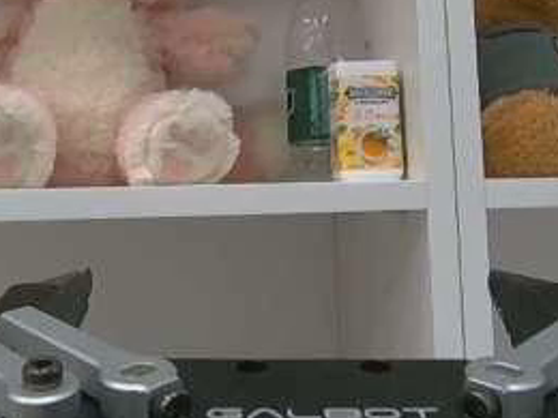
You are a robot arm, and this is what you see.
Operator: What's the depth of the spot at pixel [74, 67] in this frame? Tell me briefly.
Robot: The depth of the spot at pixel [74, 67] is 576mm.
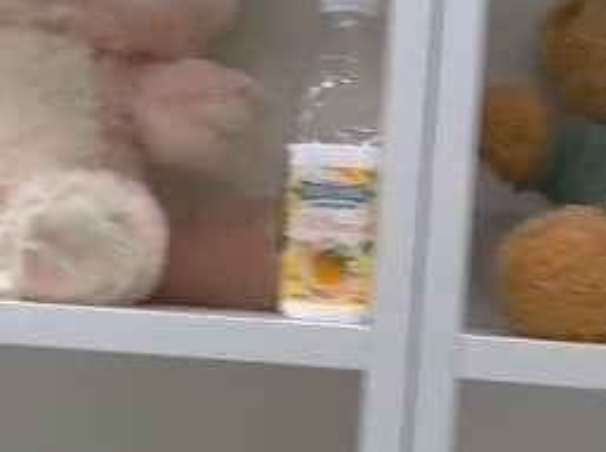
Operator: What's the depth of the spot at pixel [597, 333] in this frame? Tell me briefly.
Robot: The depth of the spot at pixel [597, 333] is 382mm.
